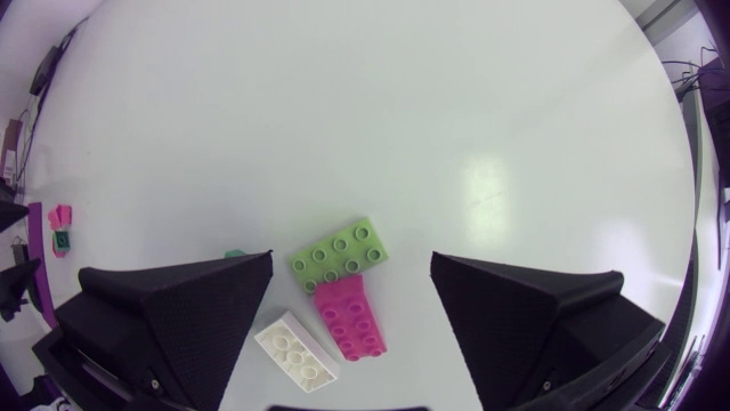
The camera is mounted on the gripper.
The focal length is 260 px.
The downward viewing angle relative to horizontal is 87°.
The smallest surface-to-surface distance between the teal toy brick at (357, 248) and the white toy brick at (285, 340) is 2.2 centimetres.
